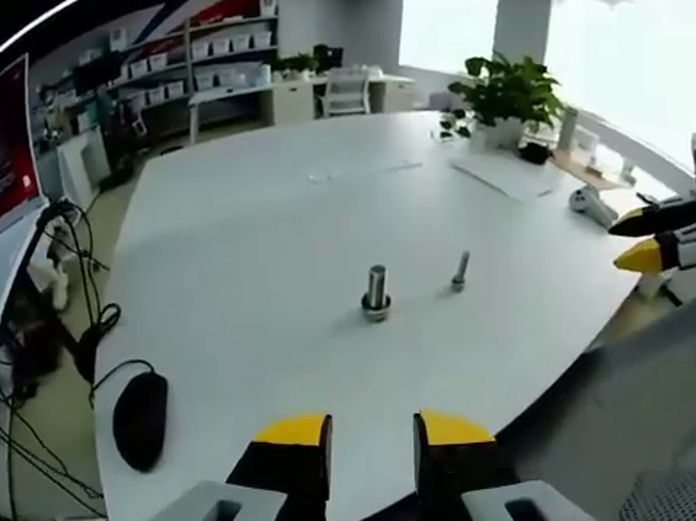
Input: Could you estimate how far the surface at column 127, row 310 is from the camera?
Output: Close to 37.3cm.
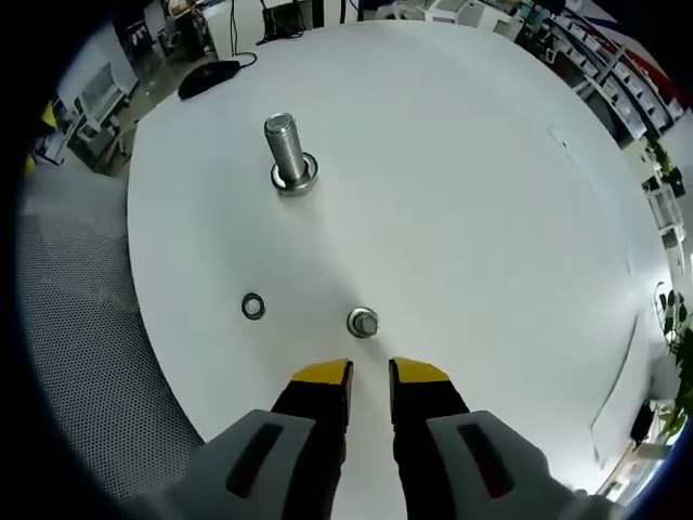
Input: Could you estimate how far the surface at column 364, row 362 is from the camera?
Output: Close to 14.2cm.
